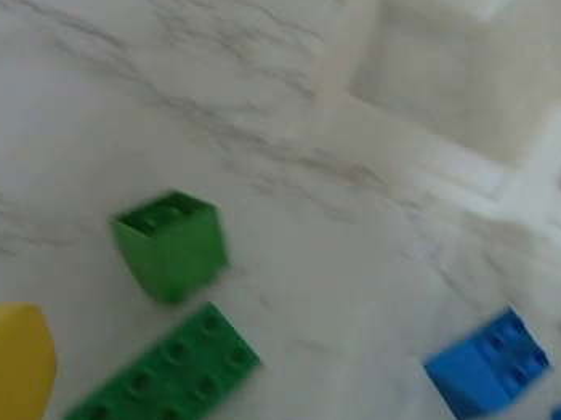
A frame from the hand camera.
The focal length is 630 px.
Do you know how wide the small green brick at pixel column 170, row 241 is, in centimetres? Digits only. 4.0
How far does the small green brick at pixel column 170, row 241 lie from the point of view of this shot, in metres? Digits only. 0.235
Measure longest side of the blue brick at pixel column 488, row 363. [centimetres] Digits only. 4.8
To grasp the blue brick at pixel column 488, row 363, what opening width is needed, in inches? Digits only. 1.2
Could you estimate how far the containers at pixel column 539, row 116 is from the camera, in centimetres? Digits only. 31.8
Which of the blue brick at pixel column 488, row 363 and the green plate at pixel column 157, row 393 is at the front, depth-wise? green plate
